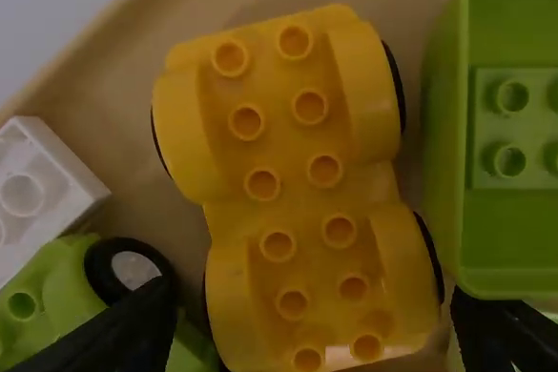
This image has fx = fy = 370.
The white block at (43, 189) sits 8.3cm from the gripper's fingertips.
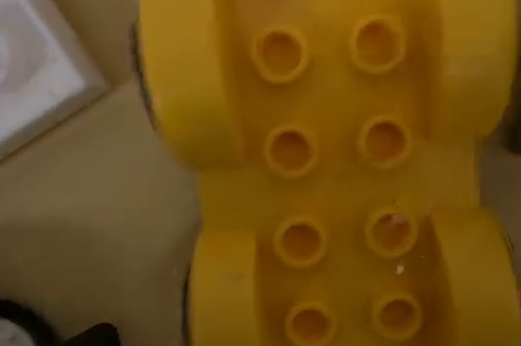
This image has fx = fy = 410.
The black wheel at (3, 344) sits 7.0cm from the gripper's fingertips.
